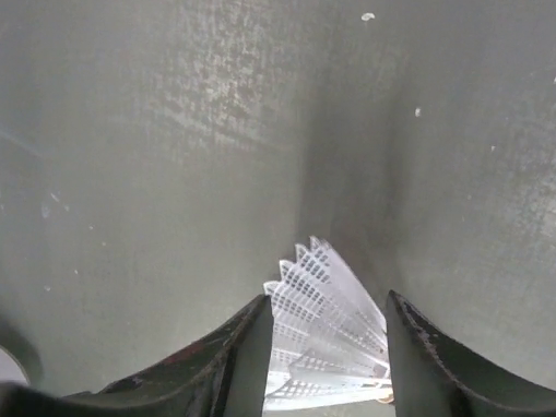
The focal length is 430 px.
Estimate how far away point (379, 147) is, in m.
0.15
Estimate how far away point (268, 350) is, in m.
0.14
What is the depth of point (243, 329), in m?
0.11
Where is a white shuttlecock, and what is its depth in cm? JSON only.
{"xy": [330, 359], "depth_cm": 17.3}
